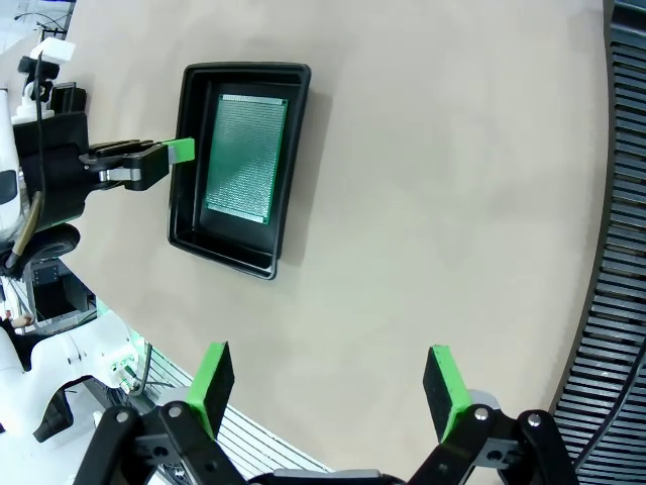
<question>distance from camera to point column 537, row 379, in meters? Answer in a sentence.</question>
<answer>The camera sees point column 537, row 379 at a depth of 0.247 meters.</answer>
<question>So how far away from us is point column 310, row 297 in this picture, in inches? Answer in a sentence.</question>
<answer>Point column 310, row 297 is at a depth of 13.3 inches.</answer>
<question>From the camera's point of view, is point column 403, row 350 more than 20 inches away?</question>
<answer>No.</answer>
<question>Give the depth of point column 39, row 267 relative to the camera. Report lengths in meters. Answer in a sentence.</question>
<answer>The distance between the lens and point column 39, row 267 is 1.444 meters.</answer>
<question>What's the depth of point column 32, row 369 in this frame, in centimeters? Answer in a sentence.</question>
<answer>From the viewpoint of this photo, point column 32, row 369 is 53.7 centimeters away.</answer>
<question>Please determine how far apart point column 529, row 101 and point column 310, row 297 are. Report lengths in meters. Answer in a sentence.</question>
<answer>As the crow flies, point column 529, row 101 to point column 310, row 297 is 0.254 meters.</answer>
